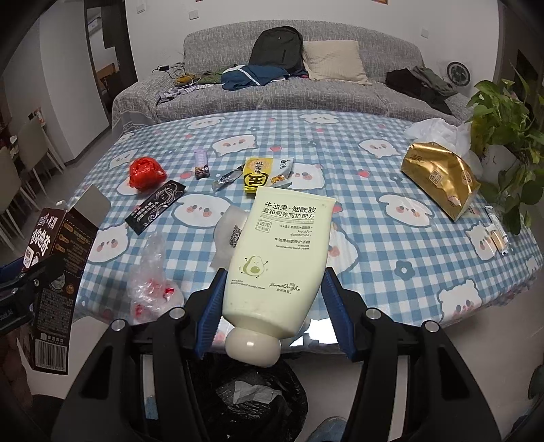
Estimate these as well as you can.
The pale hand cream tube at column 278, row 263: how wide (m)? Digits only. 0.051
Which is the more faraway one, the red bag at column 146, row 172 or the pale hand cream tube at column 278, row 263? red bag
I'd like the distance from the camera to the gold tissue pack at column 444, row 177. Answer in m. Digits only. 0.282
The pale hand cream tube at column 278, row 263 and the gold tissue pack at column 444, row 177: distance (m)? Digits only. 0.358
